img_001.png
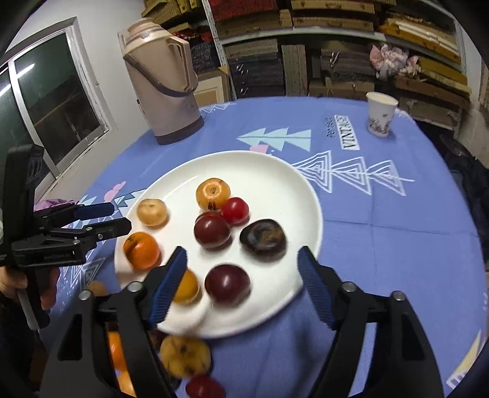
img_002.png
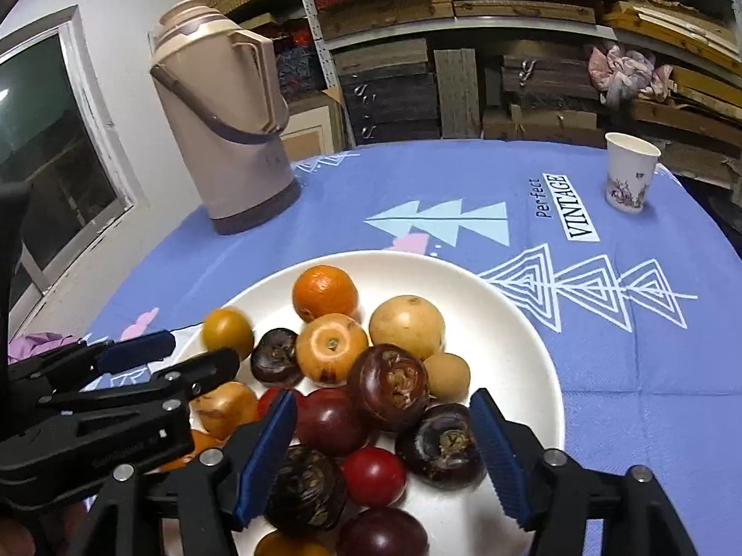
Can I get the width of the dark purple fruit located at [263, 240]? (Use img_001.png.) 4.2 centimeters
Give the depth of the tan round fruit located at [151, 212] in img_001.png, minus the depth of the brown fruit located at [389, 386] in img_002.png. 8.6 centimeters
